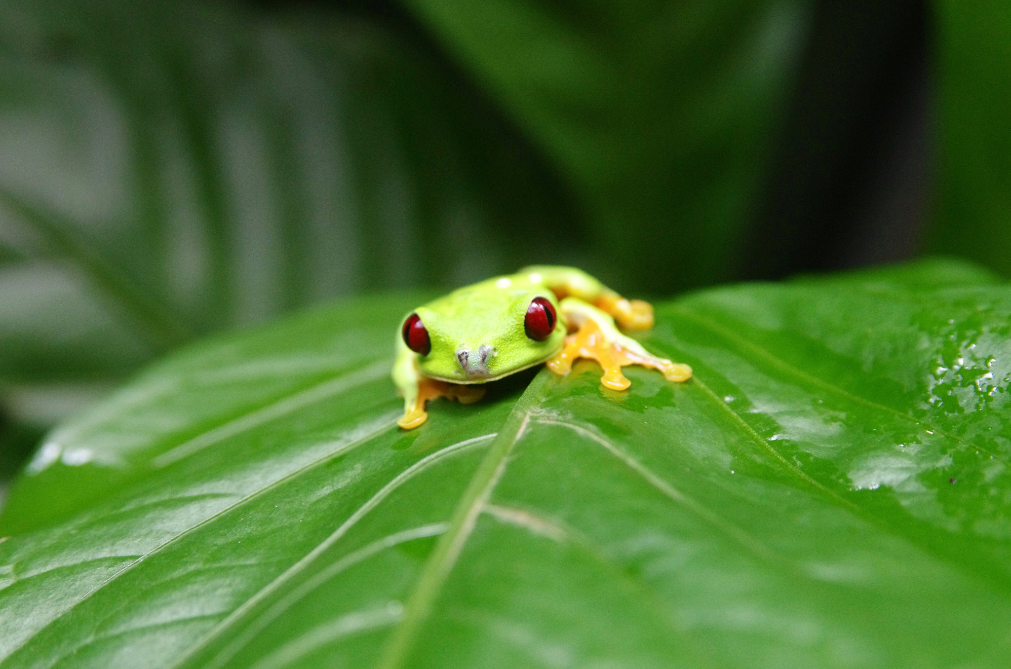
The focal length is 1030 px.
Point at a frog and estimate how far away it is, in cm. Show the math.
Position in the image: (518, 336)
Edges: (396, 356), (651, 315)
Apparent size = sqrt((651 - 396)^2 + (356 - 315)^2) = 258 px
Actual size ≈ 2.9 cm
Distance from the camera = focal length * actual size / apparent size = 1030 * 2.9 / 258 = 11.6 cm
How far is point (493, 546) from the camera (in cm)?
8.1
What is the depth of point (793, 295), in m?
0.115
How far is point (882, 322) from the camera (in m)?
0.105
